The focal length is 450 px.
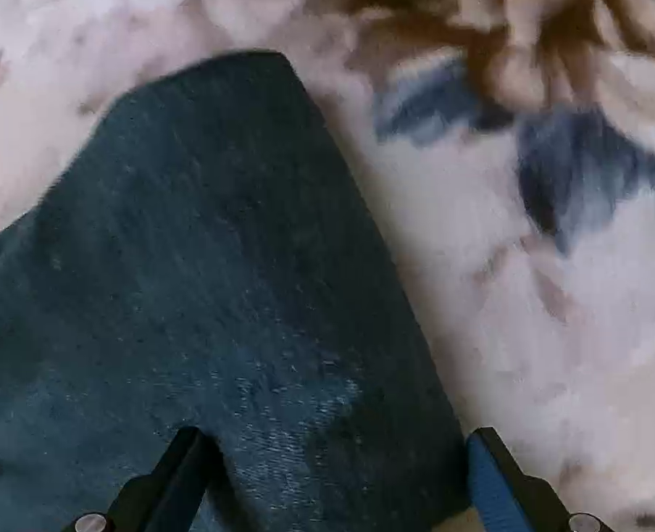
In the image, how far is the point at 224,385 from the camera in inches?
4.17

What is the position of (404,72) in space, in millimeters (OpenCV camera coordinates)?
(23, -59, 125)

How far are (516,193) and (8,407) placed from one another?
0.605 feet

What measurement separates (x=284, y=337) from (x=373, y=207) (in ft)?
0.151

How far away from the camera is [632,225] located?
0.107 metres

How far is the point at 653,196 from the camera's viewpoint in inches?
4.15

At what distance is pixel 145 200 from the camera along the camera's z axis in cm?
11.2

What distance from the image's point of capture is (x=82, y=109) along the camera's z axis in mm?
152

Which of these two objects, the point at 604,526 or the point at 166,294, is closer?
the point at 604,526

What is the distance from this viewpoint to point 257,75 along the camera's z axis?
117mm

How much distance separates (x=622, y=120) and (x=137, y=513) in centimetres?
16.2

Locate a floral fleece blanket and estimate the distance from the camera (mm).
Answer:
(592, 298), 109 mm

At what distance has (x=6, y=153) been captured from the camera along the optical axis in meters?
0.161

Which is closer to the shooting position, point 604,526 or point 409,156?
point 604,526

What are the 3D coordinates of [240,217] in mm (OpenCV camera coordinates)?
(-21, -12, 106)

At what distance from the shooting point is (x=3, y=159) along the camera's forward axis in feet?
0.530

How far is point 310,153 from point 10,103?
16.2 cm
